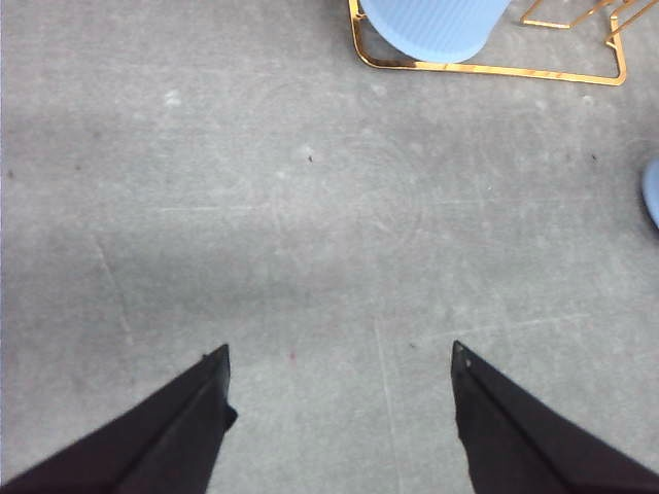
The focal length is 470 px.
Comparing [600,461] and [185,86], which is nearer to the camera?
[600,461]

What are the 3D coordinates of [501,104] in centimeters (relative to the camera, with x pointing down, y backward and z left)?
(-10.0, -33.0, -11.2)

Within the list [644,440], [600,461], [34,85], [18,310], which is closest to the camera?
[600,461]

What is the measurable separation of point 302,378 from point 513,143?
21.4cm

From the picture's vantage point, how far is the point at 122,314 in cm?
22.4

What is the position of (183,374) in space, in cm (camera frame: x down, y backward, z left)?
(2.9, -10.8, 3.7)

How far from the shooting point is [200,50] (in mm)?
268

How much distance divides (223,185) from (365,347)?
0.12 metres

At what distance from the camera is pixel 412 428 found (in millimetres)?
256

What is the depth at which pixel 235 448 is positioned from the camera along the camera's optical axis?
0.23 meters

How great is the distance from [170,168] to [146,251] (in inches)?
1.83

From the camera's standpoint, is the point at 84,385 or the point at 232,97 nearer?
the point at 84,385

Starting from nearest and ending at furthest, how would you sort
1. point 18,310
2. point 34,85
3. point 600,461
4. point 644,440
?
1. point 600,461
2. point 18,310
3. point 34,85
4. point 644,440

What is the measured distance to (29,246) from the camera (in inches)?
8.58

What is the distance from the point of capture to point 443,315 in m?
0.28

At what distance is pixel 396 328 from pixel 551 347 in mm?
106

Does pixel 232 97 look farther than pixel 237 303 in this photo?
Yes

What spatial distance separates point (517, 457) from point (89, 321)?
200 mm

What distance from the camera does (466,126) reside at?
1.037 ft

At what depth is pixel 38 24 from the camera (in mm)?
243

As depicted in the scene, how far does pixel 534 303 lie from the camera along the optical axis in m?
0.30

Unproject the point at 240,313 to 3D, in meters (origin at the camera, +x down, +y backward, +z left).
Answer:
(0.035, -0.241, 0.053)

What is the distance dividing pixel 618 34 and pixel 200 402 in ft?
1.42
